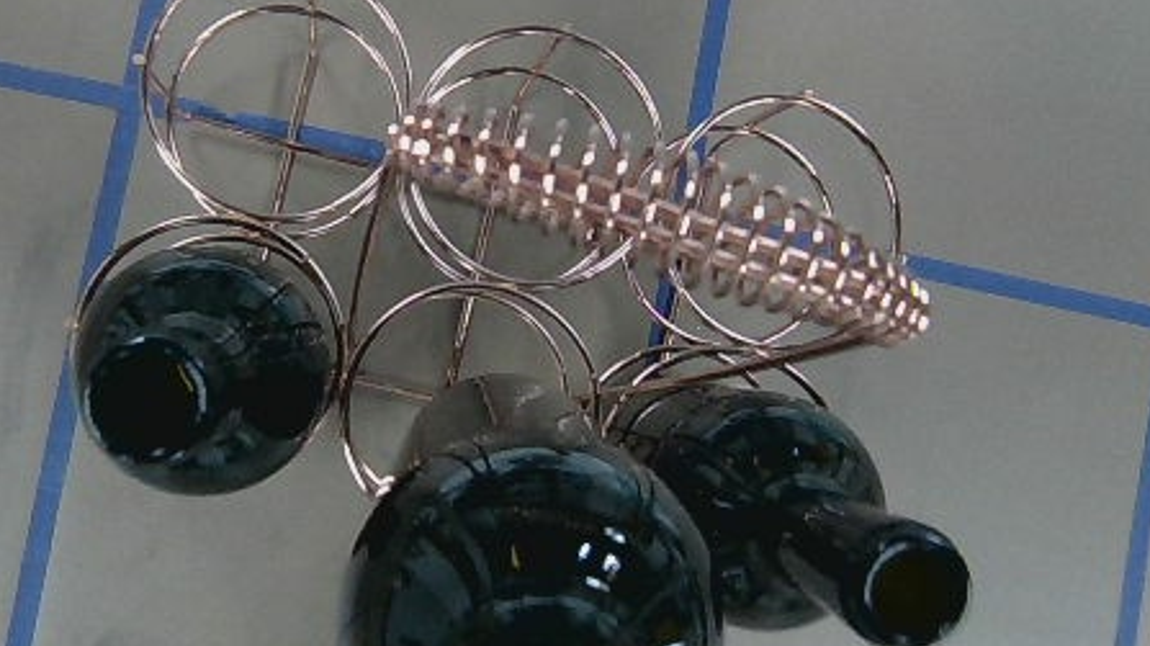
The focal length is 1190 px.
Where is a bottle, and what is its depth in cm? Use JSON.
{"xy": [201, 356], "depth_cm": 24.1}
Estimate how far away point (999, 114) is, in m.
0.530
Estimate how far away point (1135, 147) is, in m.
0.537
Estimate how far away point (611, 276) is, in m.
0.506
